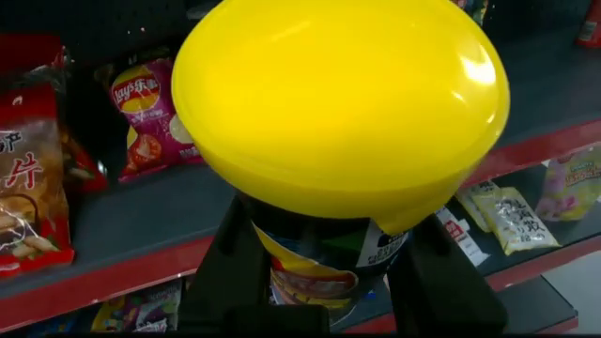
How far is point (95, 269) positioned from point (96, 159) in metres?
0.23

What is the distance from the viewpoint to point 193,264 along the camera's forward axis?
0.36 meters

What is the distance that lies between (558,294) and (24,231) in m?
1.41

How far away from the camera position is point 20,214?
0.36 meters

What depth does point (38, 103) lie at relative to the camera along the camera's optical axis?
437 millimetres

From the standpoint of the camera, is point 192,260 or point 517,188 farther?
point 517,188

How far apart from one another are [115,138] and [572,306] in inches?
55.00

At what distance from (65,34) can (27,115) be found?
0.14 metres

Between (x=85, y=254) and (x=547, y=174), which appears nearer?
(x=85, y=254)

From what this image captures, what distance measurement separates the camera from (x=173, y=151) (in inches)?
18.41

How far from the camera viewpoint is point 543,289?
40.91 inches

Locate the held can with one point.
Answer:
[338, 122]

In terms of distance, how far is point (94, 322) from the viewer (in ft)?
2.38

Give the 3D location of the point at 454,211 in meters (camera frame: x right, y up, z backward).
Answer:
(0.403, -0.104, -0.809)

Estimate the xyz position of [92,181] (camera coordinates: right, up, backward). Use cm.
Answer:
(-34.2, -1.5, -48.6)

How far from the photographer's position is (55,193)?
408 mm

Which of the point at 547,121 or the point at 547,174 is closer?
the point at 547,121

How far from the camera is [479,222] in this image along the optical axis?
2.639 ft
